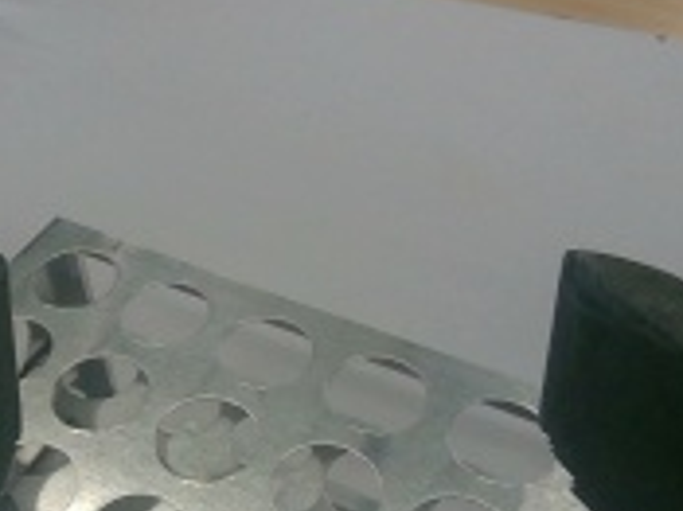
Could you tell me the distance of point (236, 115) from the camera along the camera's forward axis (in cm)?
35.7

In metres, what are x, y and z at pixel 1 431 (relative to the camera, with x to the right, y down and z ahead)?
(-0.038, 0.020, 0.090)

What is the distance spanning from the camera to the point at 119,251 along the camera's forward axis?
18.5cm

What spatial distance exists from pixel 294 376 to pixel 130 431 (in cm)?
3.4

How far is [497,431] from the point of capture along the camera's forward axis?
15.7 centimetres

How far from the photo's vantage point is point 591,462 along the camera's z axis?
99mm

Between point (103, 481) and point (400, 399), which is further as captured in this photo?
point (400, 399)

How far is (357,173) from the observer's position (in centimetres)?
33.1

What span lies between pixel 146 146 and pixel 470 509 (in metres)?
0.24

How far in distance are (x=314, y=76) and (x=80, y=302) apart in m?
0.22

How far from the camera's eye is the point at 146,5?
1.399ft

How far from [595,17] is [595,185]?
171 mm

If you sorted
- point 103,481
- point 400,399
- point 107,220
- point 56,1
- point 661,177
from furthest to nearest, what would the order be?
point 56,1 > point 661,177 > point 107,220 > point 400,399 > point 103,481

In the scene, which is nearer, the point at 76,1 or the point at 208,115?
the point at 208,115

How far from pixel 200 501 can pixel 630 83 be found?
0.30 meters

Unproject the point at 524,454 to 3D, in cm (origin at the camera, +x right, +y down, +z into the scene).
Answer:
(3.2, 3.6, 15.5)

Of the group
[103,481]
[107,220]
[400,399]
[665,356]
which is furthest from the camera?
[107,220]

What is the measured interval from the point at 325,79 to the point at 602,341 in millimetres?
298

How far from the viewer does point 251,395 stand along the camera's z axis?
6.16 inches

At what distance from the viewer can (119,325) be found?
0.552ft

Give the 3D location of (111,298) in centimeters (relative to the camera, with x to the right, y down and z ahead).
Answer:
(-4.9, 0.9, 17.4)

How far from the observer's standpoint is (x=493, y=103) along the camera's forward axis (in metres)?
0.37

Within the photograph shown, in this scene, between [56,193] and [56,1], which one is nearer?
[56,193]
